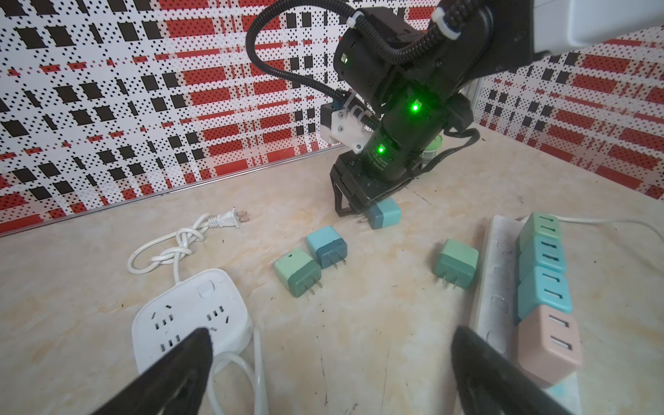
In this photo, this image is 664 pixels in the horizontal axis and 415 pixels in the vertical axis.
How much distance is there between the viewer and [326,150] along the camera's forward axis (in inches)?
24.57

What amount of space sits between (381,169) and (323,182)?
20.7 centimetres

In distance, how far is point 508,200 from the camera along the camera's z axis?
1.384 feet

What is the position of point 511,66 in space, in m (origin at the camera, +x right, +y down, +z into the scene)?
(0.120, -0.089, 0.162)

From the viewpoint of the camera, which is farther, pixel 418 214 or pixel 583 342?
pixel 418 214

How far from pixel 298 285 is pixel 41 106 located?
1.521 ft

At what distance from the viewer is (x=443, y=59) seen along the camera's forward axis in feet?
0.600

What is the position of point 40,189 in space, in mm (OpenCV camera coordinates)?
(-497, -29, 416)

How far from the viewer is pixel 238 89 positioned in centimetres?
47.5

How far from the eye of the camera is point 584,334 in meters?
0.258

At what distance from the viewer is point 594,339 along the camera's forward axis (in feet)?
0.834

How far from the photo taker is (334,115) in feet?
1.041

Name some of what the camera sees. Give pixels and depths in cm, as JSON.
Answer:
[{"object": "white square socket block", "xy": [188, 315], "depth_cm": 25.0}]

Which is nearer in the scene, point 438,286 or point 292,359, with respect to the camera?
point 292,359

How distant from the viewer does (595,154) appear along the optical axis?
1.700ft

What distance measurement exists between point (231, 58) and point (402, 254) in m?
0.433

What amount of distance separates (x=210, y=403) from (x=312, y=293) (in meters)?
0.131

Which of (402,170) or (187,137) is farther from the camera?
(187,137)
